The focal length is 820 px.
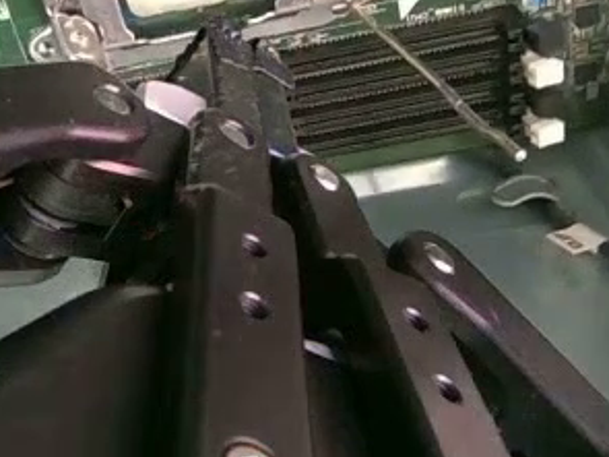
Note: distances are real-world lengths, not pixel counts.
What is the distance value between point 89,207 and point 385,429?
47 mm

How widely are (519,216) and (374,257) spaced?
0.144m

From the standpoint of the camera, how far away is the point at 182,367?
0.073 m

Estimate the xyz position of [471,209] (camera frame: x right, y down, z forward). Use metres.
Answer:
(0.048, -0.006, 0.251)

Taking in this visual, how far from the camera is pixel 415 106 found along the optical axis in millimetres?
248

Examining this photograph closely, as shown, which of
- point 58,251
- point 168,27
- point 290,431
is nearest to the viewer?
point 290,431

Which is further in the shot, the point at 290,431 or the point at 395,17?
the point at 395,17

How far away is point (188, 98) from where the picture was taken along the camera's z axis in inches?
5.17

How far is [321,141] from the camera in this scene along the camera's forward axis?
25.3 cm

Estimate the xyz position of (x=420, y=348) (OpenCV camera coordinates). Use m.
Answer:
(0.012, 0.012, 0.093)

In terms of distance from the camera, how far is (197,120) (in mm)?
121

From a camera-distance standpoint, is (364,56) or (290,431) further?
(364,56)

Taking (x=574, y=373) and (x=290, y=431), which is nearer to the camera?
(x=290, y=431)

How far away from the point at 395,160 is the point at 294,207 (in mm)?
148

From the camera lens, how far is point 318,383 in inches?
3.58

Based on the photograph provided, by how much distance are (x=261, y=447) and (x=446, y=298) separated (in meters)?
0.051

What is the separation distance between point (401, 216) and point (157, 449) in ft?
0.626

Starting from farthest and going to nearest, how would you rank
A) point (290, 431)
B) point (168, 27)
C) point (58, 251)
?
point (168, 27) → point (58, 251) → point (290, 431)

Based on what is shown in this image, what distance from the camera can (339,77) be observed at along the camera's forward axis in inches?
9.41

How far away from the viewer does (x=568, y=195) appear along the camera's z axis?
0.807 ft

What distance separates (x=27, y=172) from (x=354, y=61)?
15.0cm

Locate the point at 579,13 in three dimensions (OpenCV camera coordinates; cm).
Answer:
(7.6, -6.0, 23.7)

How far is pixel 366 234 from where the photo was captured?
0.385 ft
